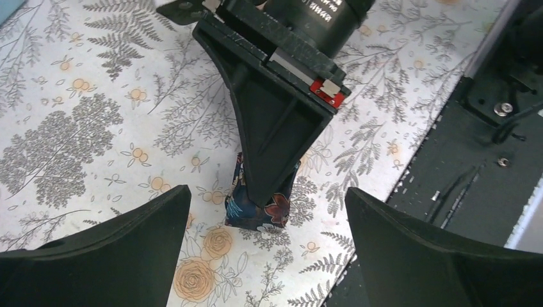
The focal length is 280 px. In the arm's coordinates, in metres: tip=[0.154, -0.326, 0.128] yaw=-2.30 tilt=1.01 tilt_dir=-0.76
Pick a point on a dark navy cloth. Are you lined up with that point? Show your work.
Dark navy cloth: at (248, 217)
Where the gripper would land if lowered straight down: (267, 191)
Error right in the image ≈ -0.013 m
Error up in the image ≈ -0.018 m
Image right, in the arm's axes = (cos(yaw), sin(yaw)) = (cos(-2.30), sin(-2.30)) = (-0.666, -0.746)
Image up, in the arm's axes = (-sin(yaw), cos(yaw)) = (0.746, -0.666)
Move = error right * image right + error up * image up = -0.013 * (-0.666, -0.746) + (-0.018) * (0.746, -0.666) = (-0.005, 0.022) m
Goal = tip + move = (0.154, -0.326) + (-0.005, 0.022) = (0.149, -0.304) m
Length of the move = sqrt((-0.005)^2 + 0.022^2) = 0.023 m
Lined up (within 0.02 m)? 0.023 >= 0.02, so no
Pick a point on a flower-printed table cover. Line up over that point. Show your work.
Flower-printed table cover: at (119, 129)
Where the gripper would land if lowered straight down: (267, 191)
Error right in the image ≈ -0.147 m
Error up in the image ≈ 0.062 m
Image right, in the arm's axes = (cos(yaw), sin(yaw)) = (cos(-2.30), sin(-2.30)) = (-0.666, -0.746)
Image up, in the arm's axes = (-sin(yaw), cos(yaw)) = (0.746, -0.666)
Move = error right * image right + error up * image up = -0.147 * (-0.666, -0.746) + 0.062 * (0.746, -0.666) = (0.144, 0.068) m
Goal = tip + move = (0.154, -0.326) + (0.144, 0.068) = (0.298, -0.258) m
Length of the move = sqrt(0.144^2 + 0.068^2) = 0.159 m
Already lined up (within 0.02 m)? 0.159 >= 0.02, so no
